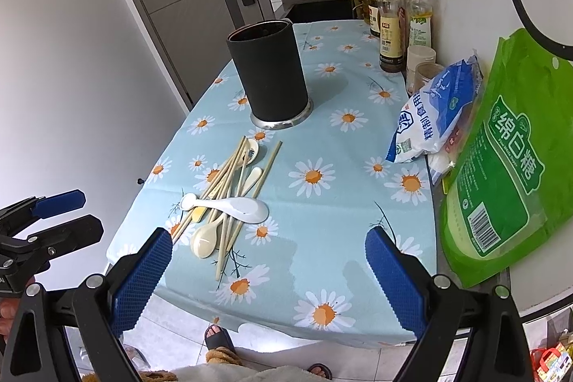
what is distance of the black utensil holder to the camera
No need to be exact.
36cm
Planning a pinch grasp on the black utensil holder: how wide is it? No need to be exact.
10cm
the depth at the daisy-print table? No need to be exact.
30cm
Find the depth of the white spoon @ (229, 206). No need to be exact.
32cm
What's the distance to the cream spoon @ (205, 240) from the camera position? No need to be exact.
30cm
